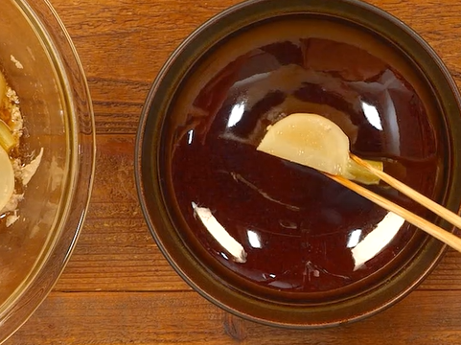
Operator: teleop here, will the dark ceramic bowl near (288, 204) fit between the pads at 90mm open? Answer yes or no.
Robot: no
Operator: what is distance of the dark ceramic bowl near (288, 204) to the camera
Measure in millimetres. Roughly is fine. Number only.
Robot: 541
